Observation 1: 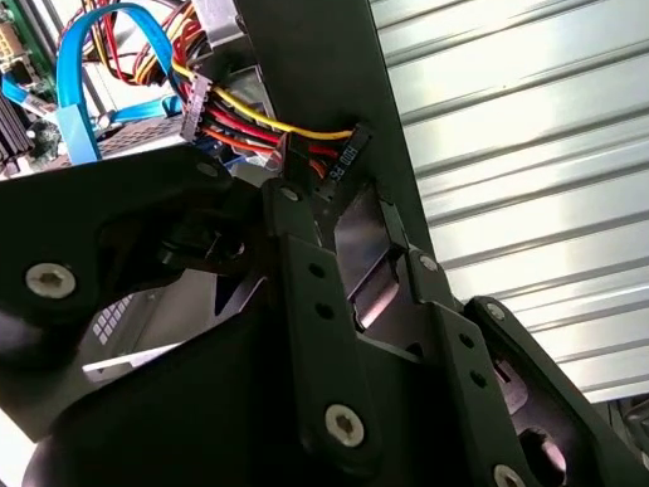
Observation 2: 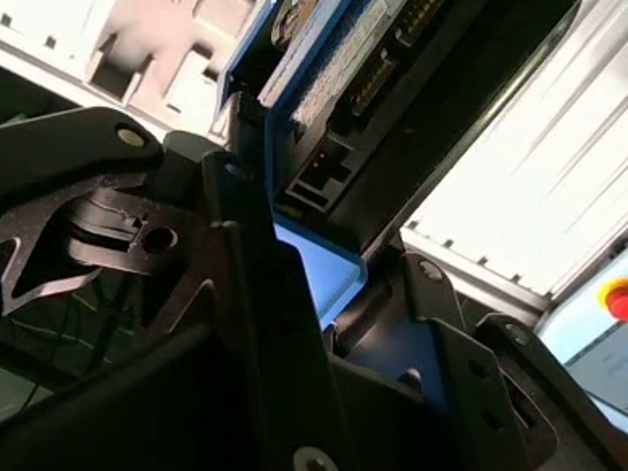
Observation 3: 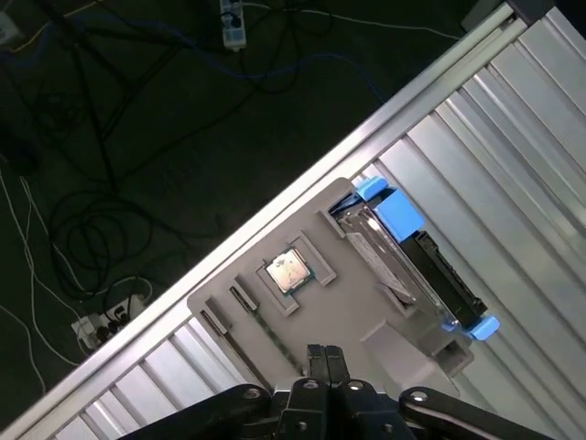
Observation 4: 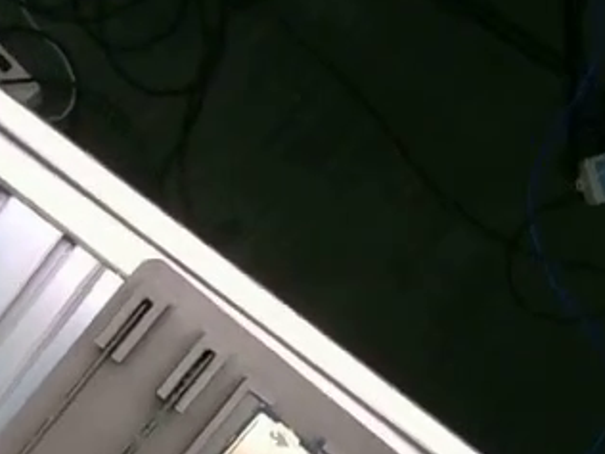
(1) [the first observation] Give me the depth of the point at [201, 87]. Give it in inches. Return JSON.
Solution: {"result_in": 5.6}
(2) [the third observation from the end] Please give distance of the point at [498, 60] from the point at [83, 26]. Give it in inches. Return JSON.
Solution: {"result_in": 18.2}
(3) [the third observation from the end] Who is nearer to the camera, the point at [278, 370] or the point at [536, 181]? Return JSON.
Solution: {"result": "point at [278, 370]"}
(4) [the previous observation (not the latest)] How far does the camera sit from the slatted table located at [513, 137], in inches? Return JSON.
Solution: {"result_in": 15.0}
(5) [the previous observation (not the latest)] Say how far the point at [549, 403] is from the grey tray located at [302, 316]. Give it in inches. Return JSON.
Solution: {"result_in": 10.8}
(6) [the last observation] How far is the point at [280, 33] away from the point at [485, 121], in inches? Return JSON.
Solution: {"result_in": 14.3}
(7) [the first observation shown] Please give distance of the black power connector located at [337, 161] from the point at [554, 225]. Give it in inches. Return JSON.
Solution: {"result_in": 10.9}
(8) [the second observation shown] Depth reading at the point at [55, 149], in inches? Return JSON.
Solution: {"result_in": 3.7}
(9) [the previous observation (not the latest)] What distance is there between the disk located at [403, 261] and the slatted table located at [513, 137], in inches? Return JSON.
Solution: {"result_in": 10.0}
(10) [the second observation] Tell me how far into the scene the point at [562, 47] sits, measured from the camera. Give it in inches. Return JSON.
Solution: {"result_in": 20.4}
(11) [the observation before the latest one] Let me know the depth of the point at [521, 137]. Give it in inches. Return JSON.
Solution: {"result_in": 15.0}
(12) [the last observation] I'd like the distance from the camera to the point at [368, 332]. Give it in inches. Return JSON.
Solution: {"result_in": 48.2}
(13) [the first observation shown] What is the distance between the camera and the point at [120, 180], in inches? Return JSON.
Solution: {"result_in": 3.6}
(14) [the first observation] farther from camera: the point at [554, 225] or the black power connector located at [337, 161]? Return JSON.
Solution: {"result": "point at [554, 225]"}
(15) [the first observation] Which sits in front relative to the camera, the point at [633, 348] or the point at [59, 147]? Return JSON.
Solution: {"result": "point at [59, 147]"}
